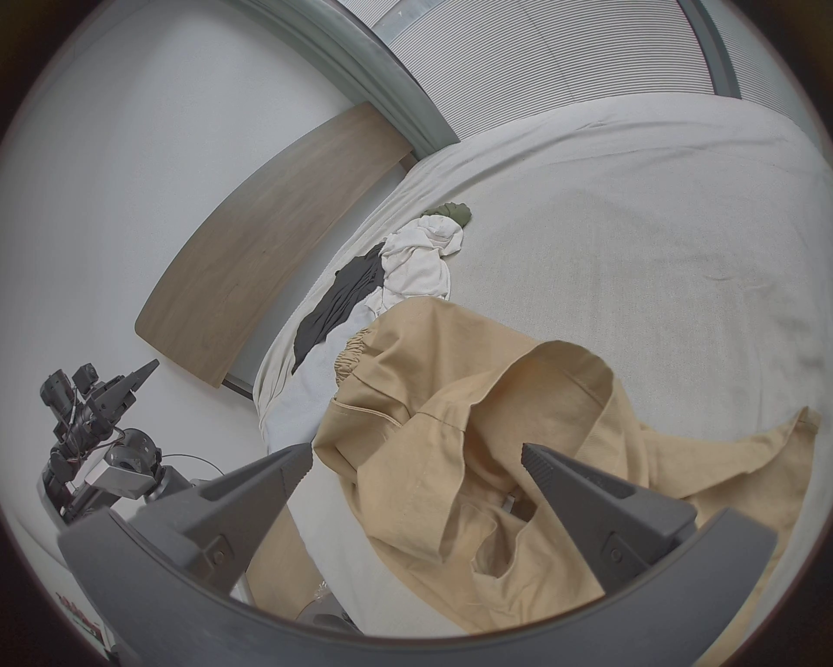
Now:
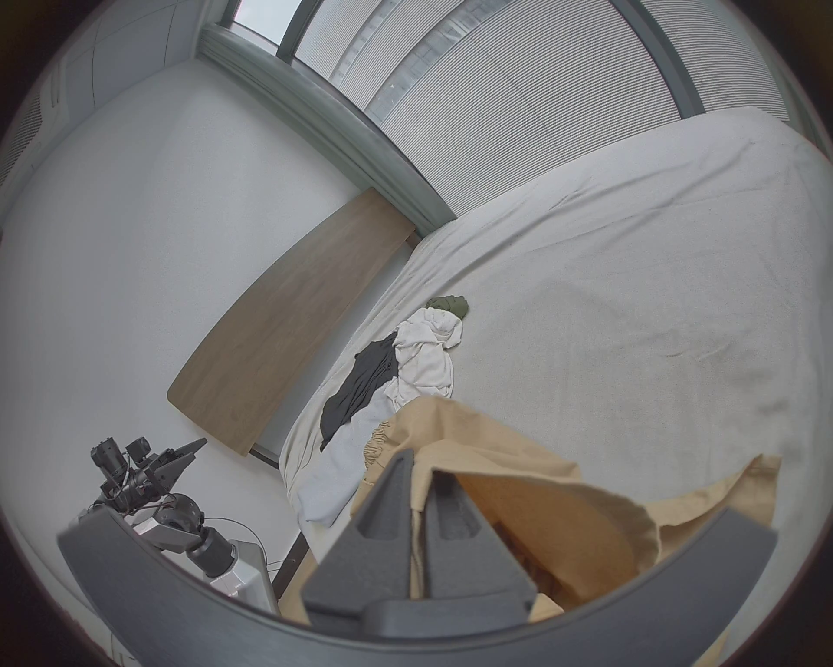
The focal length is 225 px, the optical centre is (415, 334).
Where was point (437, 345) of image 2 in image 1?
[432, 250]
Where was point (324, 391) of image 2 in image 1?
[301, 312]
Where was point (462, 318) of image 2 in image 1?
[463, 226]
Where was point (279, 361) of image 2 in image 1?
[253, 283]
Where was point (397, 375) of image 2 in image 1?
[382, 285]
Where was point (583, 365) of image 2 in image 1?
[616, 275]
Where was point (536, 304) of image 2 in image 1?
[555, 211]
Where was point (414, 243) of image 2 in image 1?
[409, 166]
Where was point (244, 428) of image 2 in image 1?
[216, 357]
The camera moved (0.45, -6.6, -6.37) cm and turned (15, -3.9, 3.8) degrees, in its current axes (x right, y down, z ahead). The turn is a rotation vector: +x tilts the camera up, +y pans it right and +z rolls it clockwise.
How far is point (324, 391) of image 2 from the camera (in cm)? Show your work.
Match in image 1: (301, 312)
Lens distortion: too large to triangulate
Estimated depth: about 75.7 cm
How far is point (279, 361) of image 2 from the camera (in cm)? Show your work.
Match in image 1: (253, 283)
Lens distortion: too large to triangulate
Estimated depth: about 82.4 cm
